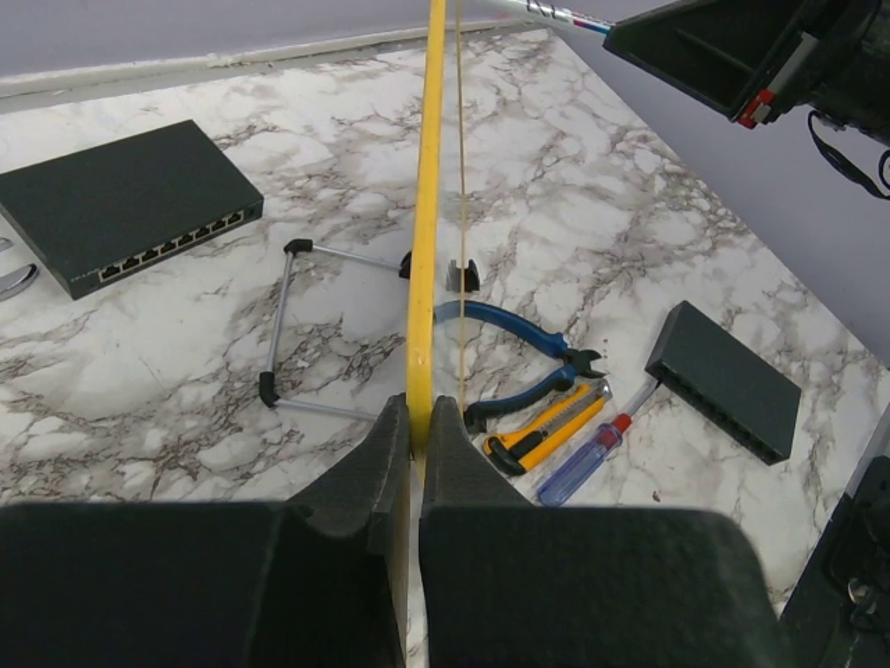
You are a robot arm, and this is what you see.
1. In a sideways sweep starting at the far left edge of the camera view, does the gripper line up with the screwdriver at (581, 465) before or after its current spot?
After.
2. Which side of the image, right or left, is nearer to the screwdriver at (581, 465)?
Right.
